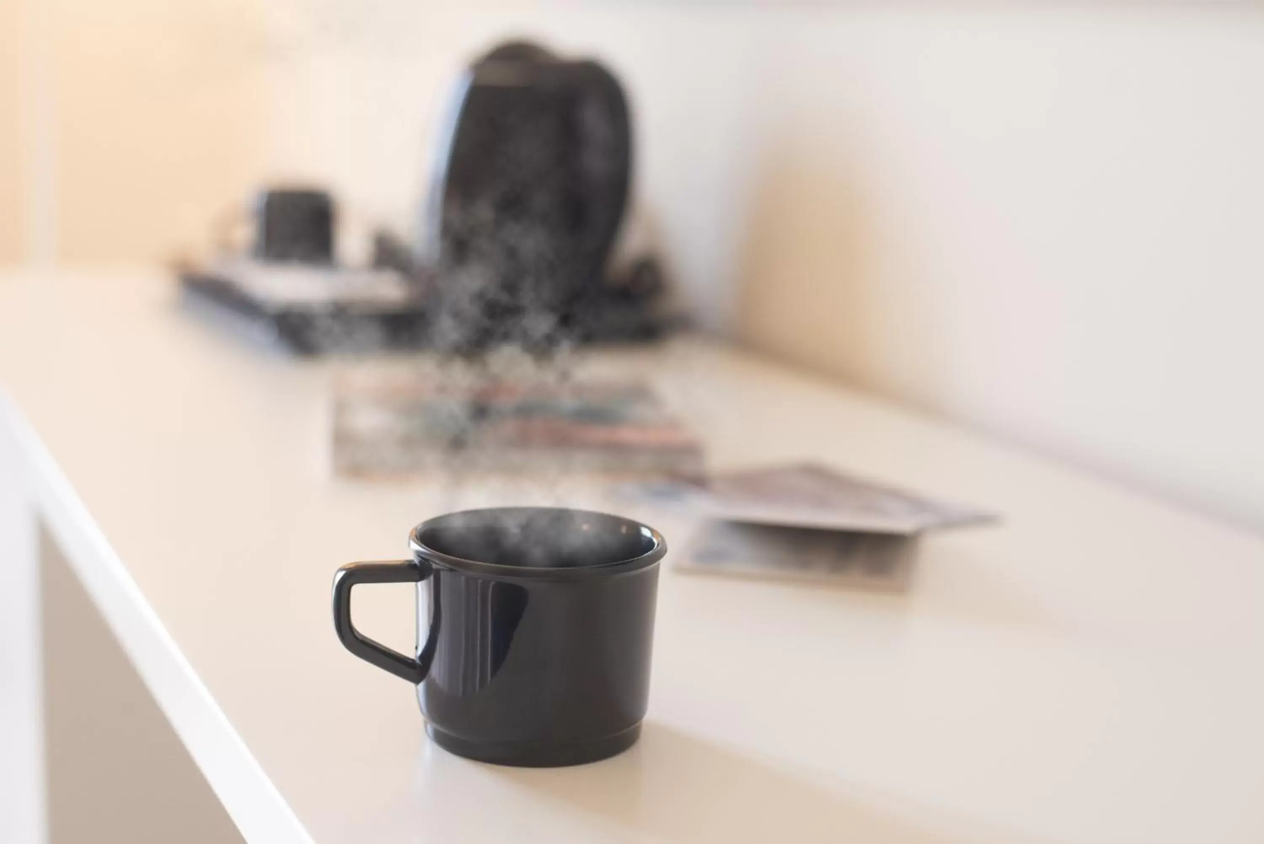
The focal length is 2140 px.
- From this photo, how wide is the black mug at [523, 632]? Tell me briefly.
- About 4.3 inches, judging by the image.
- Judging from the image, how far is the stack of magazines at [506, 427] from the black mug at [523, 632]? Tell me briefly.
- Roughly 18.2 inches.
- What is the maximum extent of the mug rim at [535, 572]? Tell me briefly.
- 3.5 inches end to end.
